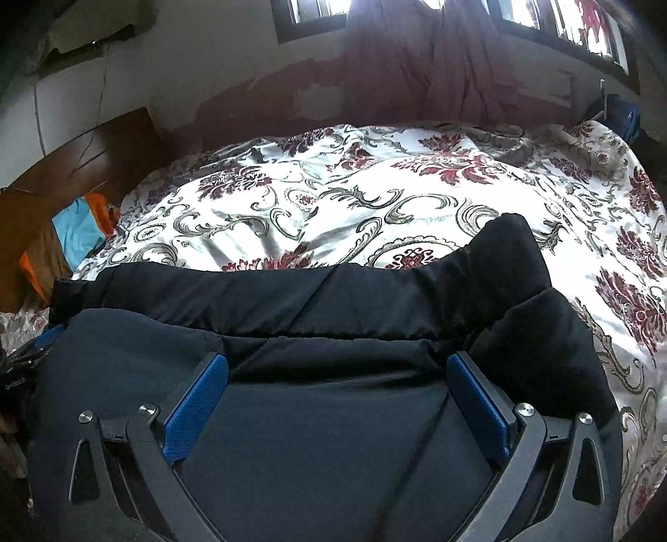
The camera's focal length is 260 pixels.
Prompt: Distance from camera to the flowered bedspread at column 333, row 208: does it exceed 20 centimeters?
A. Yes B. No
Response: A

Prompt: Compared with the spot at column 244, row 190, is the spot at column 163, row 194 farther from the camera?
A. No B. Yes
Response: B

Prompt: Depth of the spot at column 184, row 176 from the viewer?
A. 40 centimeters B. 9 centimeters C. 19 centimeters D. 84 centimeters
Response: D

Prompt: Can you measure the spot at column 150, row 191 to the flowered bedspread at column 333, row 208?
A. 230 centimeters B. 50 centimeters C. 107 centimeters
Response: C

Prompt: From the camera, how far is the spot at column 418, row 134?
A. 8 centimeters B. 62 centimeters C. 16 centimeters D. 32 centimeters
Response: B

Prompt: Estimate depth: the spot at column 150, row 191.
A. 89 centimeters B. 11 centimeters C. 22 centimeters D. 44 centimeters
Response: A

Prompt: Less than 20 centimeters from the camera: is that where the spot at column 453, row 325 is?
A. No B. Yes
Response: B

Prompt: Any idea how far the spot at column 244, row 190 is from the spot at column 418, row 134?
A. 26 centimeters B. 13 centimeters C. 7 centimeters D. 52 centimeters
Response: D

